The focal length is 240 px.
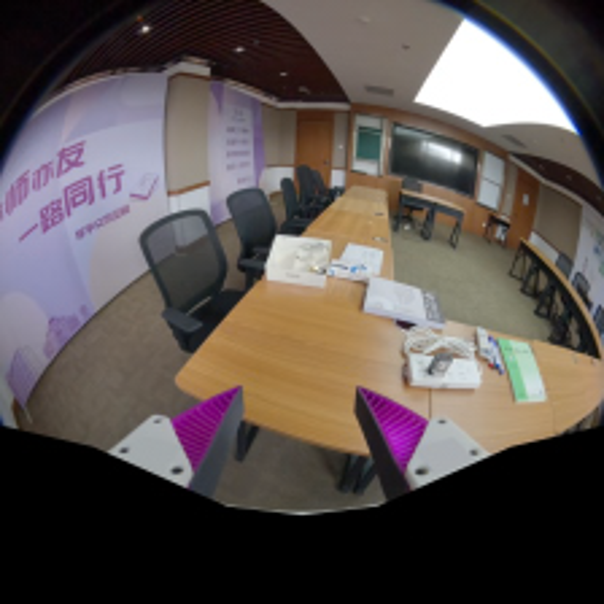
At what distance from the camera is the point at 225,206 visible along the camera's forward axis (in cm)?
360.0

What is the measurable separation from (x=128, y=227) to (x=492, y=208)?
7.10m

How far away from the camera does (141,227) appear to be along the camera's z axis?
199.1 centimetres

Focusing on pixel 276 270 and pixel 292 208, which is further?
pixel 292 208

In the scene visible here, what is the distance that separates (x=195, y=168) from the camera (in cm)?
237.1

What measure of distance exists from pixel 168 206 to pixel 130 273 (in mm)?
895

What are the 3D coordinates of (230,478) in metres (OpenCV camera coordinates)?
(-0.355, 0.876, 0.869)

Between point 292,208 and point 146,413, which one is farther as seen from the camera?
point 292,208

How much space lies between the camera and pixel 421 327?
62.4 cm

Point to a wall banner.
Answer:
(82,203)

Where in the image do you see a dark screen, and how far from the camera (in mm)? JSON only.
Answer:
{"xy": [430, 157], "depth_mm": 4091}

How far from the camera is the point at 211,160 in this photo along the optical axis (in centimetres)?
286.7

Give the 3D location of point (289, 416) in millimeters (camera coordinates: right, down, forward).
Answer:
(-26, 236, 441)

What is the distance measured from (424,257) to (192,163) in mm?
3334

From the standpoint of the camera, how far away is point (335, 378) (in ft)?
1.72

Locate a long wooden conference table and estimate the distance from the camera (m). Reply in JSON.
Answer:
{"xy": [297, 338], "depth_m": 0.628}

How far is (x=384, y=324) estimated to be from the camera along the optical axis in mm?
686

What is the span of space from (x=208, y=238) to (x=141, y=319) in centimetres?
112.3

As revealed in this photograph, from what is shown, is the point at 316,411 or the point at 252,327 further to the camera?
the point at 252,327

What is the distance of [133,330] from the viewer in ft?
5.17
